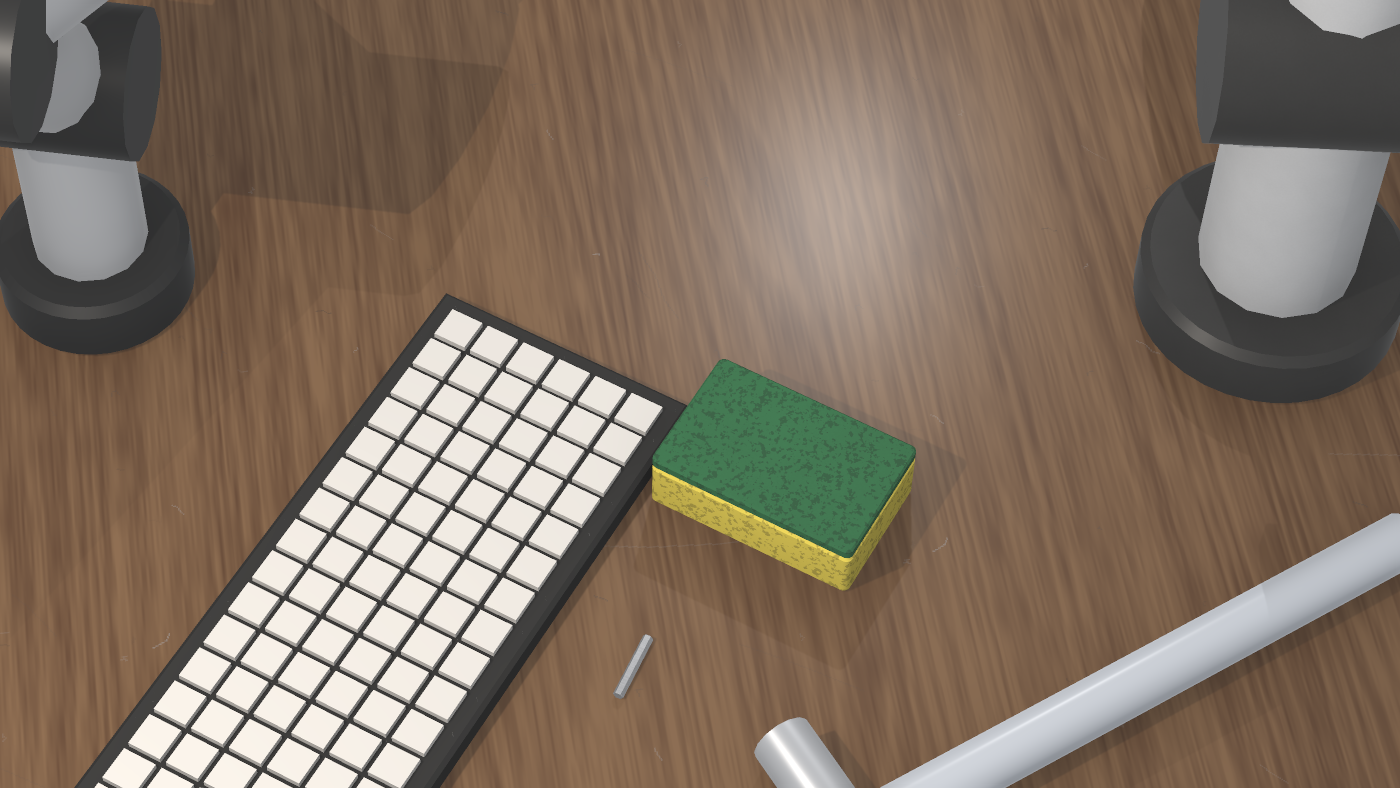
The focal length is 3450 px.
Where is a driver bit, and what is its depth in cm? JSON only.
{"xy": [633, 666], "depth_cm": 149.7}
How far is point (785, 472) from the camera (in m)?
1.523
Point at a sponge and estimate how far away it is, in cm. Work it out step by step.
Position in the image: (783, 473)
Edges: (677, 422), (889, 523)
Span in pixels = √((889 − 677)² + (523 − 422)²) = 235 px
Physical span ≈ 10.4 cm
Distance = focal length × physical span / span in pixels = 3450 × 10.4 / 235 = 152.7 cm
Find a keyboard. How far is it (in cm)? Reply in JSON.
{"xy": [403, 572], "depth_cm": 151.1}
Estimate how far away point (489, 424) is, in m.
1.554
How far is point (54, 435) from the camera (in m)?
1.566
